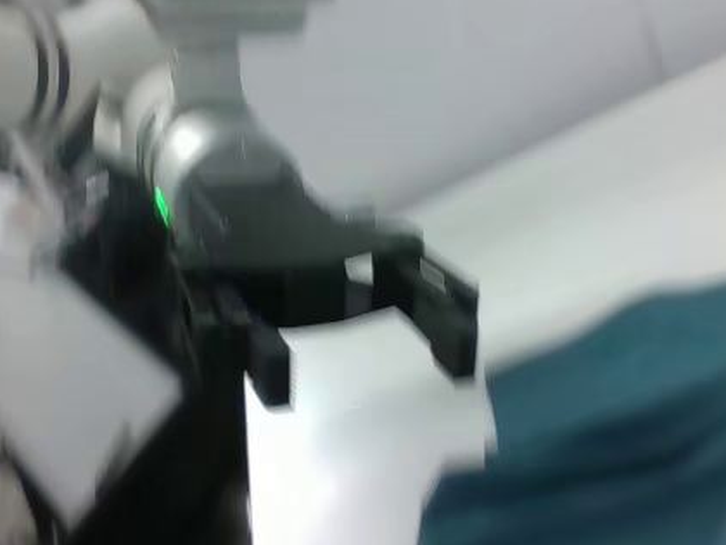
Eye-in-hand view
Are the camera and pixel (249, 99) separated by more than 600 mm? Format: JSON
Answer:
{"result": true}
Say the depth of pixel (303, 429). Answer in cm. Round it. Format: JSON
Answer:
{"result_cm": 57}
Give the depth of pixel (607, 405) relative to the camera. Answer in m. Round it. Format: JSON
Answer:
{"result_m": 0.44}
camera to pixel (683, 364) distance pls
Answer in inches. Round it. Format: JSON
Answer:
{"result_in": 18}
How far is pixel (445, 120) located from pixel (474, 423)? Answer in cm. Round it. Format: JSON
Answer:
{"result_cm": 43}
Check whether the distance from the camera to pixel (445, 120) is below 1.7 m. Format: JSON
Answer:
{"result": true}
